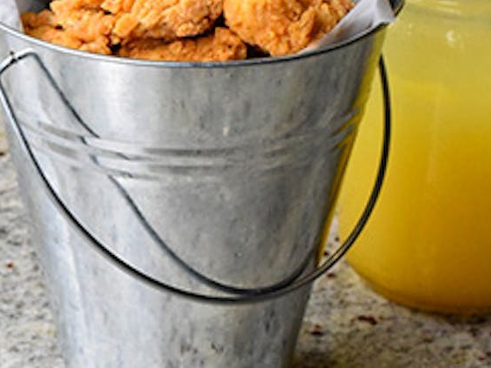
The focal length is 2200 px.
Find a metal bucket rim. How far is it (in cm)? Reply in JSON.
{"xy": [201, 66], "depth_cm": 59.6}
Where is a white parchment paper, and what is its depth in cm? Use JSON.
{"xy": [8, 3], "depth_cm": 63.6}
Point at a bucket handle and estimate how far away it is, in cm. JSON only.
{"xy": [152, 279], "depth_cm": 63.4}
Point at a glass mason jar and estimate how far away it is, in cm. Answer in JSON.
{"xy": [473, 112], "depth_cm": 70.5}
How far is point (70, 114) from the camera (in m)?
0.616
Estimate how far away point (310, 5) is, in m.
0.626
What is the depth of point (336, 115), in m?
0.633
